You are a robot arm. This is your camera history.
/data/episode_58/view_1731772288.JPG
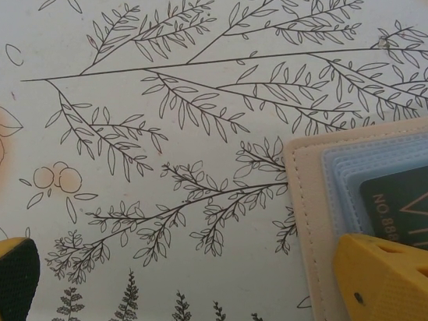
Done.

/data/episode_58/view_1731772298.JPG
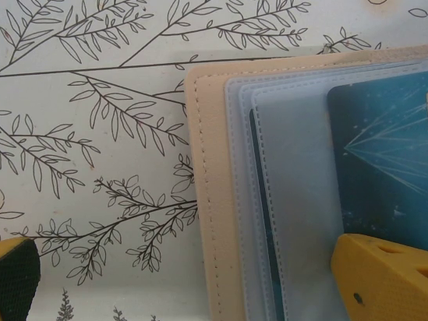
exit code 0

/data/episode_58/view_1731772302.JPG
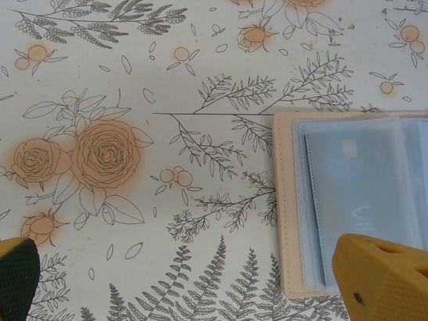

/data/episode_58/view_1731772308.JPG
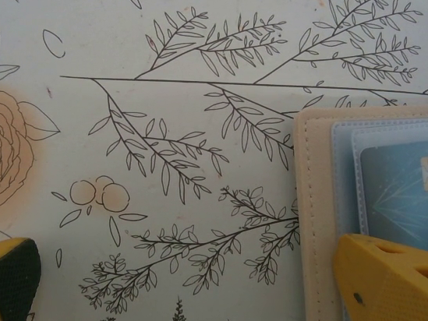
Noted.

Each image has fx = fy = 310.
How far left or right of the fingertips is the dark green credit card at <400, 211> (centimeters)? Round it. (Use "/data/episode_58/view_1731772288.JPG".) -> The left/right displacement of the dark green credit card at <400, 211> relative to the tool tip is 7 cm right.
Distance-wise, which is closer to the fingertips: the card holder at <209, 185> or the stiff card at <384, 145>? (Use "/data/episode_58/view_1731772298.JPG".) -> Of the card holder at <209, 185> and the stiff card at <384, 145>, the manipulator's fingertips sit nearer to the card holder.
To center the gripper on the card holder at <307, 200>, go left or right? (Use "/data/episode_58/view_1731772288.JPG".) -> In the photo, the card holder at <307, 200> is found to the right of the gripper.
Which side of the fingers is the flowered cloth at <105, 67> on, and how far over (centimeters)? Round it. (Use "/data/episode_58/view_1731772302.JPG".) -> To line the gripper up with the flowered cloth at <105, 67>, it needs to move 5 cm left.
